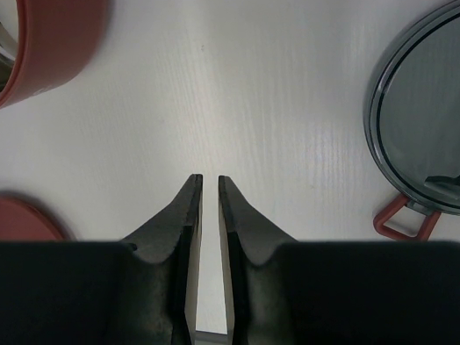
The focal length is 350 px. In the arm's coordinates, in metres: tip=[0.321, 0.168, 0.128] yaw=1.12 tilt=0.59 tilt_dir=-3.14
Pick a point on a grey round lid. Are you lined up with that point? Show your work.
Grey round lid: at (429, 97)
Spot straight below the gripper: (256, 112)
Gap right in the picture ≈ 0.110 m
Gap up in the picture ≈ 0.020 m
Picture right, in the arm's axes = (cos(yaw), sin(yaw)) = (cos(1.12), sin(1.12)) = (0.436, 0.900)
Picture up, in the arm's axes = (-sin(yaw), cos(yaw)) = (-0.900, 0.436)
Move = gap right * picture right + gap up * picture up = 0.110 * (0.436, 0.900) + 0.020 * (-0.900, 0.436) = (0.030, 0.108) m
Goal = tip + move = (0.321, 0.168) + (0.030, 0.108) = (0.351, 0.276) m
Length of the move = sqrt(0.030^2 + 0.108^2) = 0.112 m
Lined up (within 0.02 m)? 0.112 >= 0.02, so no
